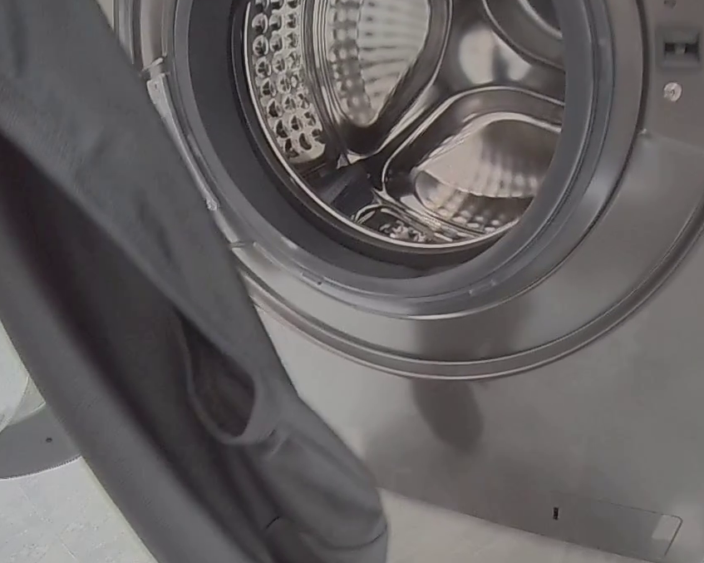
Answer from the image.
Depth to the spot at pixel [651, 142], please. Use millimeters. Just the number. -> 195
From the camera, how far is the spot at pixel [270, 315]? Use millimeters. Just the number. -> 448
What is the distance between the camera and the spot at pixel [347, 62]? Use millimeters. Just the number. -> 585
Guess how far the spot at pixel [328, 116] is from the lens. Use millimeters. Just the number. -> 639
In terms of depth, which comes first from the camera: the spot at pixel [64, 540] or the spot at pixel [499, 83]? -> spot at pixel [499, 83]
Could you estimate how far the spot at pixel [590, 153] is from the camera? Use millimeters. Just the number. -> 216
Determine the distance from the spot at pixel [270, 315] to the spot at pixel [651, 142]. Use millimeters. Just the number. -> 361
